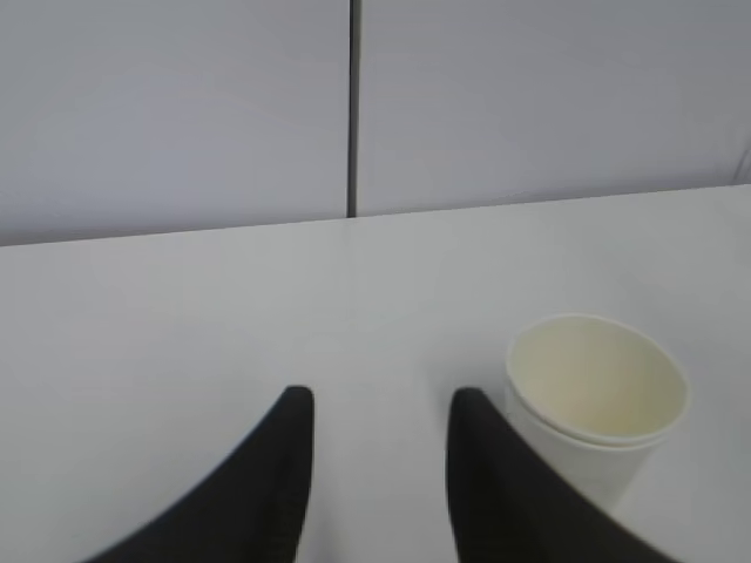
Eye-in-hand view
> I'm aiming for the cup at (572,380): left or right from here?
right
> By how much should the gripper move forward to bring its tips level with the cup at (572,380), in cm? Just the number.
15.0
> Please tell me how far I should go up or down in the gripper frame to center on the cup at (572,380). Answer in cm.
down 8.7
